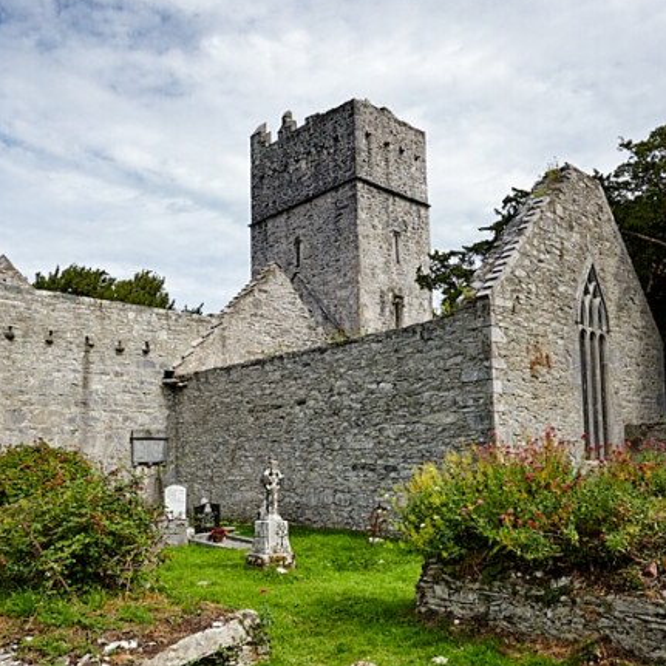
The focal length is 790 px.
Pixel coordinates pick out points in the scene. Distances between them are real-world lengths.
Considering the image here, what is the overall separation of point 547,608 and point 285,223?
2782 cm

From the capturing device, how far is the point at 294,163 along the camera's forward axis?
1329 inches

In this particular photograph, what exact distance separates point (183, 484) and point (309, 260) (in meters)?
15.7

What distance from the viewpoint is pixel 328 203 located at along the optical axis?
32.3 meters

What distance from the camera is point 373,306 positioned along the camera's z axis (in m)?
31.5

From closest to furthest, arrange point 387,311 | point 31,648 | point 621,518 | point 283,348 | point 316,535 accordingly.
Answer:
point 31,648 < point 621,518 < point 316,535 < point 283,348 < point 387,311

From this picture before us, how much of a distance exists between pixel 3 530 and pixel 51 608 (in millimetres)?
1142

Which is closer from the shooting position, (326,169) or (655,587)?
(655,587)

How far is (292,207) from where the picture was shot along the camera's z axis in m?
33.6

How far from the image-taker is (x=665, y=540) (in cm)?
727

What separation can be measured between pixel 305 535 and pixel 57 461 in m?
4.60

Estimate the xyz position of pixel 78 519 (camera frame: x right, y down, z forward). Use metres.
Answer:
(-2.41, 1.77, 7.42)

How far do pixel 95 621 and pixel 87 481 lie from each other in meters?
1.93

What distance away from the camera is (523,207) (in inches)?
579

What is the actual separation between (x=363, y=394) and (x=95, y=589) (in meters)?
7.82

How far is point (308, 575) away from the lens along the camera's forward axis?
11.0m

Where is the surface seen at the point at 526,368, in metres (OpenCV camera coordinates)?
(3.18, 0.58, 13.16)

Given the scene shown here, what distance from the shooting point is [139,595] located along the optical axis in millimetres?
7361

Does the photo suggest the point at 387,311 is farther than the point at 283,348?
Yes

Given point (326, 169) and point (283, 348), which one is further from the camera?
point (326, 169)

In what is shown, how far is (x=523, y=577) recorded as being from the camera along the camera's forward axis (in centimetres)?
760

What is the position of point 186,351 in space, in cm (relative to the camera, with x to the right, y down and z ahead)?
(-374, 47, 1993)

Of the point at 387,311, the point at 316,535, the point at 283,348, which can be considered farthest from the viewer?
the point at 387,311
